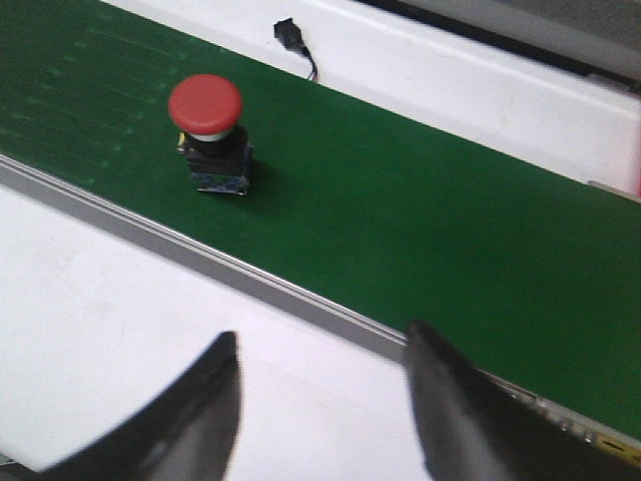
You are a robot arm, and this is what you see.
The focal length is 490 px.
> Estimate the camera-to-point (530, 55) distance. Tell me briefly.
Point (530, 55) sits about 474 millimetres away.
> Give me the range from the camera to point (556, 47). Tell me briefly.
The depth is 460 millimetres.
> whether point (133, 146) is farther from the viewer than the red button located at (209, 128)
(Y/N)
Y
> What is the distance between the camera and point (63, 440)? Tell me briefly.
It's 318 millimetres away.
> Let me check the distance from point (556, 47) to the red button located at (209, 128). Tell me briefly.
The distance is about 368 millimetres.
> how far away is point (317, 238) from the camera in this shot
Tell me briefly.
Its depth is about 307 millimetres.
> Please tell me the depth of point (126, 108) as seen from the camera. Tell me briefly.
It's 342 millimetres away.
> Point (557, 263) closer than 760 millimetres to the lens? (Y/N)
Y
